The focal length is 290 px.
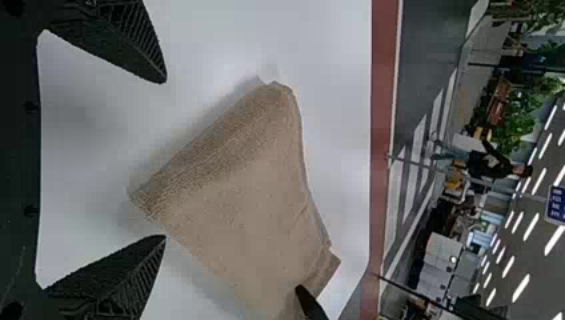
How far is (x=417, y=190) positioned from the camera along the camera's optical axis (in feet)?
18.393

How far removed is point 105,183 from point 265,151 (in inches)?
5.55

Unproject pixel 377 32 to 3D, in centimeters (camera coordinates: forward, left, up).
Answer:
(240.9, -79.9, 105.9)

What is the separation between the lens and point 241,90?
0.938ft

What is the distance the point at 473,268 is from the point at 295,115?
1003.9 cm

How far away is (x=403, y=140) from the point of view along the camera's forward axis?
3.854 m

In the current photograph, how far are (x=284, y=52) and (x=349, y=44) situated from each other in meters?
0.157

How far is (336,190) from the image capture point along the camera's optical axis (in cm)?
53.9

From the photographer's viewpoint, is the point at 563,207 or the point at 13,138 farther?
the point at 563,207

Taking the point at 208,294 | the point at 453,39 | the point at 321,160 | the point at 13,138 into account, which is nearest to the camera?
the point at 13,138

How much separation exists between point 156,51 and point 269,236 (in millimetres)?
265

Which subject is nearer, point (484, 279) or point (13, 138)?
point (13, 138)

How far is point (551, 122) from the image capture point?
303.87 inches

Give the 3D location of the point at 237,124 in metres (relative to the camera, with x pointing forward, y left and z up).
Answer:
(0.270, 0.042, 0.032)

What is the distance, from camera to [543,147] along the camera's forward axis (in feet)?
25.834

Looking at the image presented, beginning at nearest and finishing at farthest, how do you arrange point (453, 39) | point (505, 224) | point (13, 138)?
point (13, 138), point (453, 39), point (505, 224)

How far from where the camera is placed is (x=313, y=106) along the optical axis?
0.398 metres

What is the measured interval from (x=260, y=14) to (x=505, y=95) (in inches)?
401.44

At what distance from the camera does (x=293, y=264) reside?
442mm

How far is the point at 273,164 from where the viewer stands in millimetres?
313

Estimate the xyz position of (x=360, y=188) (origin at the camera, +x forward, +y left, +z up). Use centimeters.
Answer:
(64.2, -17.3, -6.6)

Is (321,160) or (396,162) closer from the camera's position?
(321,160)

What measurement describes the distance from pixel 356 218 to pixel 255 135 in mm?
475
